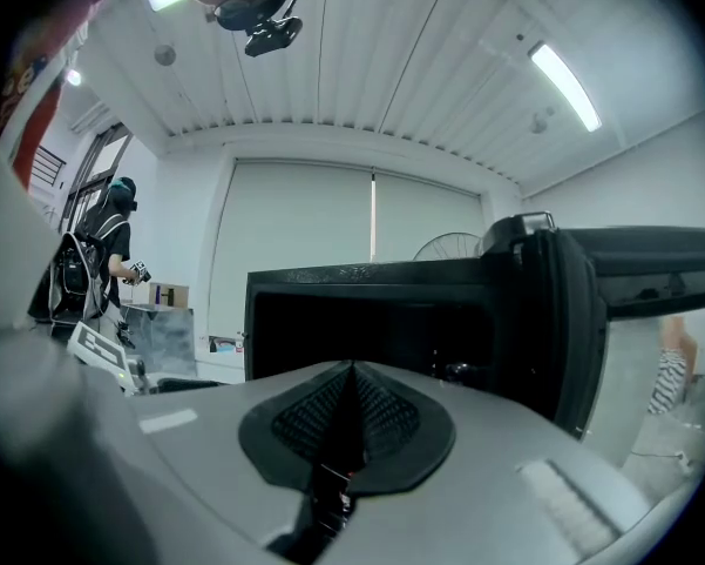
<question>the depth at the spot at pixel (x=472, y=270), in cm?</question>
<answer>I'd estimate 11 cm.</answer>
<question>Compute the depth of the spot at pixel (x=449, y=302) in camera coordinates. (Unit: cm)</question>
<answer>12 cm from the camera.</answer>
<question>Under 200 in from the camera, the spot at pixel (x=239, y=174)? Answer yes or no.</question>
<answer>yes</answer>
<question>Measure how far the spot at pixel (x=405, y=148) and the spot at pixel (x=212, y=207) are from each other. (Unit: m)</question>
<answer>roughly 2.21 m</answer>
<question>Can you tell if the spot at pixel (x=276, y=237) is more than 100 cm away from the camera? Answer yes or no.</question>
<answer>yes</answer>
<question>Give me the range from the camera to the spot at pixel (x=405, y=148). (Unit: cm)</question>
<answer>About 169 cm.</answer>
